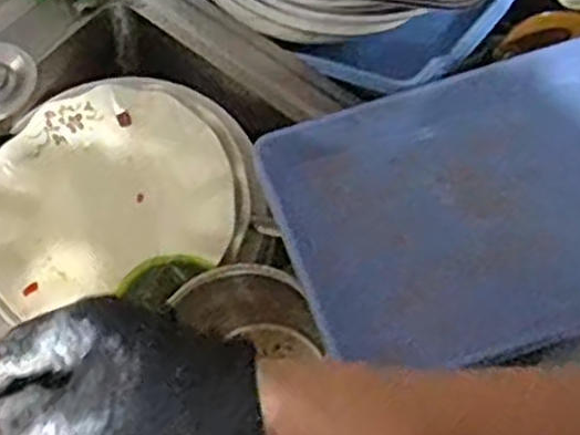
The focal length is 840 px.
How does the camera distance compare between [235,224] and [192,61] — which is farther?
[192,61]

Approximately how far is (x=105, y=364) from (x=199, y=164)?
0.354 meters

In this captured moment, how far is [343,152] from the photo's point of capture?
64.0 centimetres

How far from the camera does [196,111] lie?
709 mm

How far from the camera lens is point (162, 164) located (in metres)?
0.711

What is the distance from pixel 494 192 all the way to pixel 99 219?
1.041 ft

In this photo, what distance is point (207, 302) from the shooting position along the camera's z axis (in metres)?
0.695

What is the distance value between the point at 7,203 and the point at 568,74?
46.5 cm

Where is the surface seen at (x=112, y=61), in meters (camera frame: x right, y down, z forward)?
(-0.181, -0.158, 0.825)

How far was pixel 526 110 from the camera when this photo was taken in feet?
2.207

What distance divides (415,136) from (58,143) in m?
0.304

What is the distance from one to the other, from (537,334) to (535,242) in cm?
7.9

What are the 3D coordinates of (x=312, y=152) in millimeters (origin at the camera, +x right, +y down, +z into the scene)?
(15, -51, 637)

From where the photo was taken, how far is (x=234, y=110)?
77.2 cm

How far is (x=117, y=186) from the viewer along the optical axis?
71.1cm

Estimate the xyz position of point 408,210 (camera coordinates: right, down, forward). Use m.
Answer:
(0.083, -0.007, 0.632)

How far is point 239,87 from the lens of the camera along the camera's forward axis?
28.74 inches

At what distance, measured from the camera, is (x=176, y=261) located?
66.8cm

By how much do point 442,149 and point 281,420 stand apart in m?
0.331
